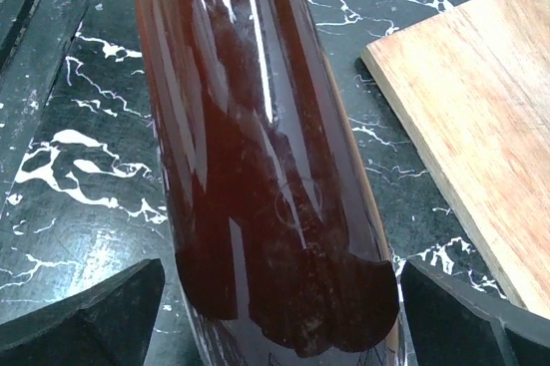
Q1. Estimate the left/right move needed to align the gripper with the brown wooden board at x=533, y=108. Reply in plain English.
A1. Taken left-right from the claw, the brown wooden board is located 187 millimeters right.

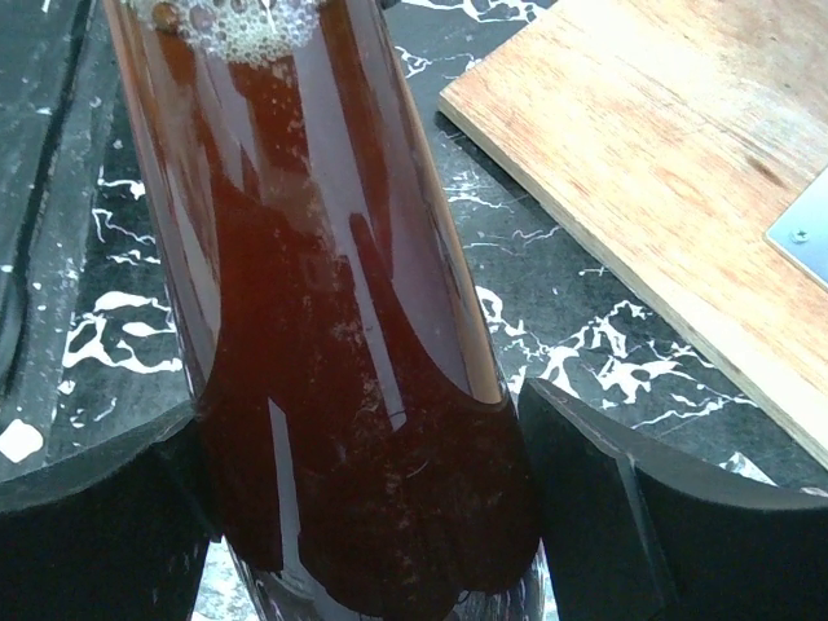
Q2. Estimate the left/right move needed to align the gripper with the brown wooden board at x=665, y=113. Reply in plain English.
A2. Taken left-right from the claw, the brown wooden board is located 153 millimeters right.

